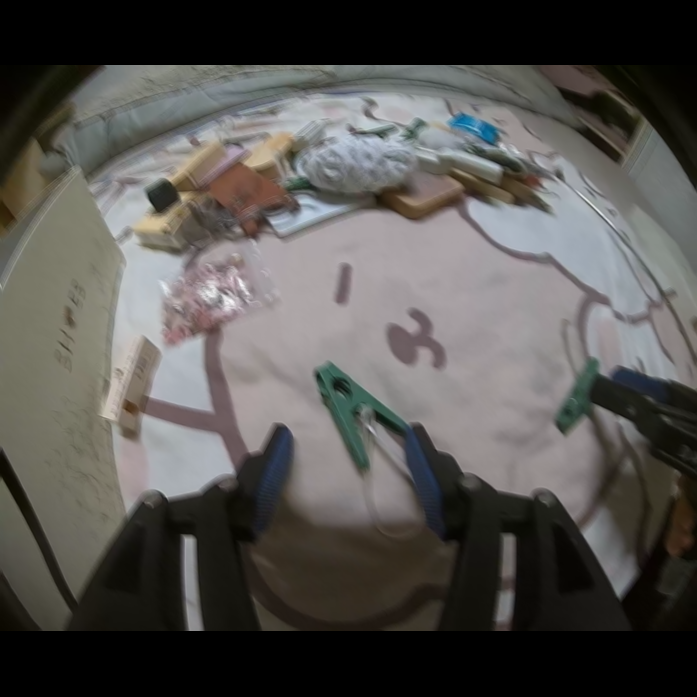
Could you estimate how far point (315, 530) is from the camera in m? 0.106
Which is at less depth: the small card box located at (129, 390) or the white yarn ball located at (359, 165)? small card box
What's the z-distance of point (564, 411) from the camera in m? 0.119
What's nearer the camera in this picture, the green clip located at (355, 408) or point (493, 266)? green clip located at (355, 408)
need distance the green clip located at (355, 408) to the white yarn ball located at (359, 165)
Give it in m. 0.162
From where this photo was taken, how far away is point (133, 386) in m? 0.118
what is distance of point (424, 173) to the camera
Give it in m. 0.188
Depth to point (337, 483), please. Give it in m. 0.115
